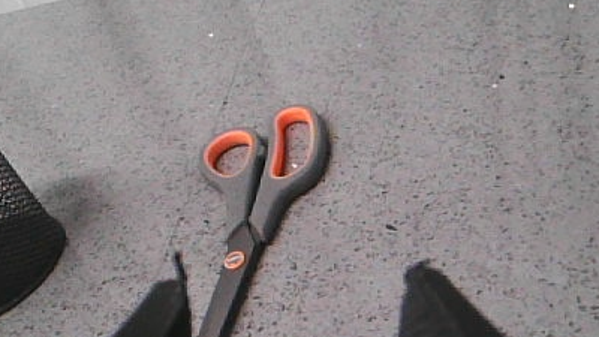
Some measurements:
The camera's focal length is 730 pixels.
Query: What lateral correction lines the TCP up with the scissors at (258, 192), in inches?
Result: left 0.7
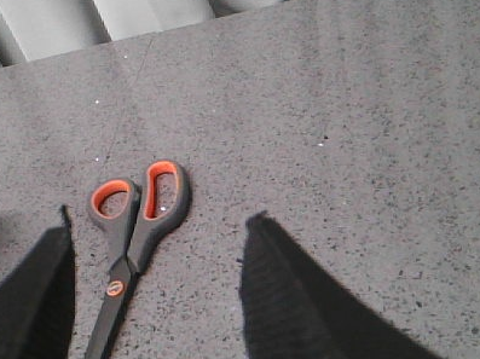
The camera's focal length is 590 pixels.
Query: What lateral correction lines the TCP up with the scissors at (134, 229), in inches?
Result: left 0.6
